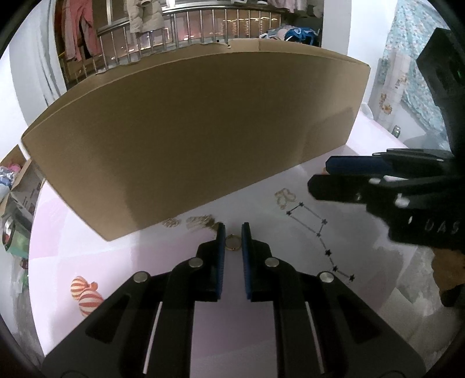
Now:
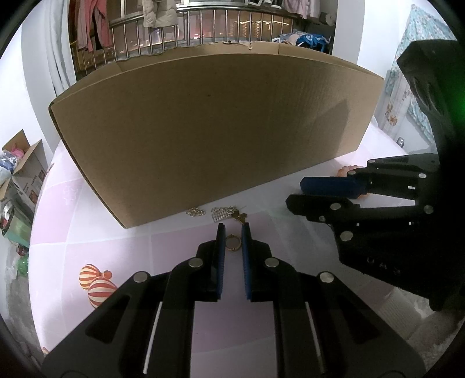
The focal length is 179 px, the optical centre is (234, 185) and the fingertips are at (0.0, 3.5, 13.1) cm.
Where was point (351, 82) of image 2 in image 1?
[337, 72]
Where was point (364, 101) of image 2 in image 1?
[352, 91]
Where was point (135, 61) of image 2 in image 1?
[112, 73]
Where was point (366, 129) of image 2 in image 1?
[354, 119]
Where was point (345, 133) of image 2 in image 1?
[335, 124]
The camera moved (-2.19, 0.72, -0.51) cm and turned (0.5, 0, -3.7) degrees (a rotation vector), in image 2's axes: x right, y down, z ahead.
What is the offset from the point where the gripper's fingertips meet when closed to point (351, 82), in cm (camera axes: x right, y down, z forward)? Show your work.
In image 1: (337, 72)
Lens distortion: too large to triangulate
Depth by eye ≈ 11.1 cm
Right of the camera ≈ 10.2 cm
Down from the camera ≈ -9.0 cm
Offset = (right, down, depth) − fingertips = (10.2, -9.0, 11.1) − (0.0, 3.5, 13.1) = (10.2, -12.5, -2.0) cm
Is that point where the fingertips would close? no
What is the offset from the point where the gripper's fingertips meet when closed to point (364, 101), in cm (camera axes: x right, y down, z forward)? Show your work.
In image 1: (352, 91)
Lens distortion: too large to triangulate
Depth by eye ≈ 13.8 cm
Right of the camera ≈ 14.0 cm
Down from the camera ≈ -9.0 cm
Offset = (right, down, depth) − fingertips = (14.0, -9.0, 13.8) − (0.0, 3.5, 13.1) = (14.0, -12.5, 0.7) cm
Is that point where the fingertips would close? no
